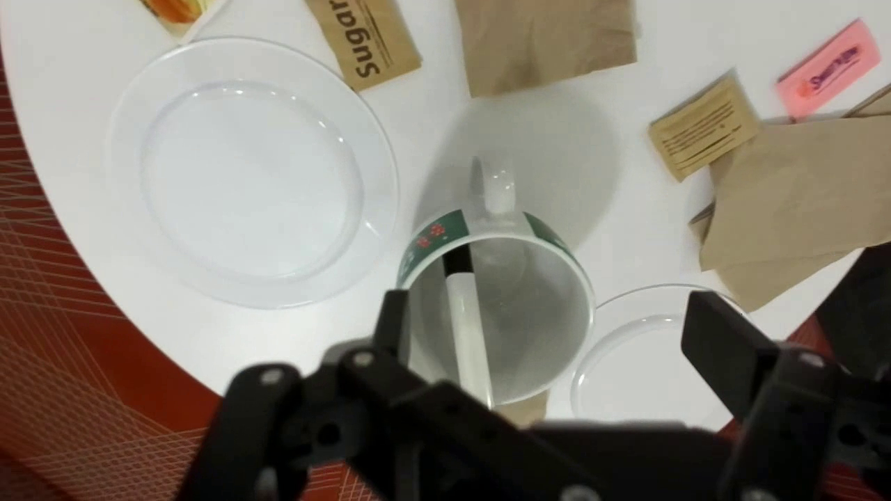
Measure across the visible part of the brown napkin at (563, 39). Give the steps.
True span ≈ 10.5 cm
Opposite edges: (463, 48), (633, 34)
Span in pixels = √((633 - 463)² + (48 - 34)²) = 171 px
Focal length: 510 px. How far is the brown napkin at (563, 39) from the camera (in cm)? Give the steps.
Depth = focal length · true span / span in pixels = 510 · 10.5 / 171 = 31.3 cm
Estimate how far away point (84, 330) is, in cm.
68.4
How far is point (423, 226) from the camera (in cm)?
32.9
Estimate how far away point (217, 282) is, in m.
0.37
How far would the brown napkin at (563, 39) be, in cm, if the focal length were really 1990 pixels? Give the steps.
Depth = focal length · true span / span in pixels = 1990 · 10.5 / 171 = 122.2 cm
